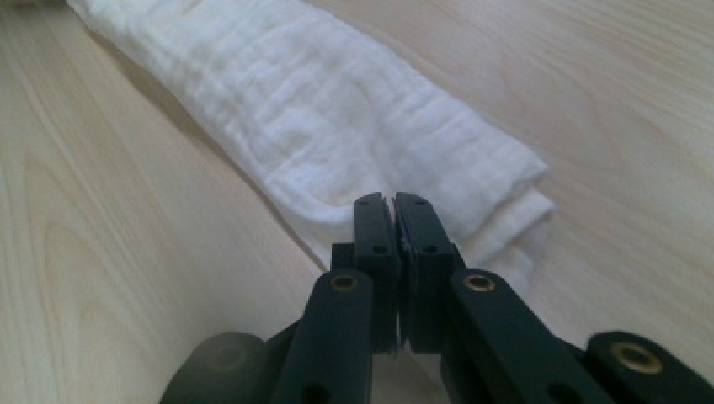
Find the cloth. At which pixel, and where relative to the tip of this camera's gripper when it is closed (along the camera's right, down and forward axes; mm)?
[337, 108], offset (-15, -40, 18)

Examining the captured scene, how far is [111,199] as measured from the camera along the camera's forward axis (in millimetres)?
144

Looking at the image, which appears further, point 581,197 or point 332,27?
point 332,27

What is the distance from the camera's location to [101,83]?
180 mm

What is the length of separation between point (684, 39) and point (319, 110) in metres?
0.147

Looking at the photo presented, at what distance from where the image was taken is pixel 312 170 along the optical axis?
0.114 m

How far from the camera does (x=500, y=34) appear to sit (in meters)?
0.159

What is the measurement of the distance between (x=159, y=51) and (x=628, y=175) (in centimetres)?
20.0

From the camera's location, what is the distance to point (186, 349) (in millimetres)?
112

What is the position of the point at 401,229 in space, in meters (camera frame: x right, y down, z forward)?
(0.010, 0.007, 0.085)

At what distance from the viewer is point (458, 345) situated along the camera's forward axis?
0.068 m

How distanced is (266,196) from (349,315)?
0.246 ft

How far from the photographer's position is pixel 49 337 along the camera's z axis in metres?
0.120

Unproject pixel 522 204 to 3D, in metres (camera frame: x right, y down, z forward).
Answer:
(0.044, 0.001, 0.097)

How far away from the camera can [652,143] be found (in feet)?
0.409

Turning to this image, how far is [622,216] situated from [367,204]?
0.273 feet

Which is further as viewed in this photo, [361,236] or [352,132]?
[352,132]

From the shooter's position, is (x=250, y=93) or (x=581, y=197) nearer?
(x=581, y=197)
